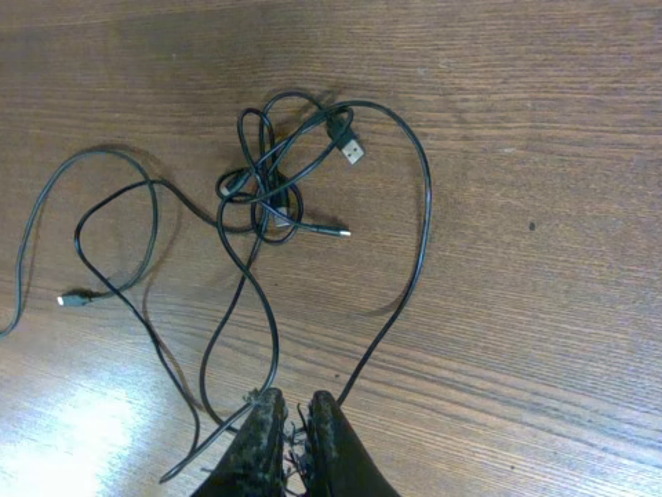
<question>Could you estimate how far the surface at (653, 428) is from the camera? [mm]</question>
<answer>~259 millimeters</answer>
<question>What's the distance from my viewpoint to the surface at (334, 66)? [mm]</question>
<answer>~317 millimeters</answer>
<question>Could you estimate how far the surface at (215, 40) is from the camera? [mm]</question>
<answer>~349 millimeters</answer>
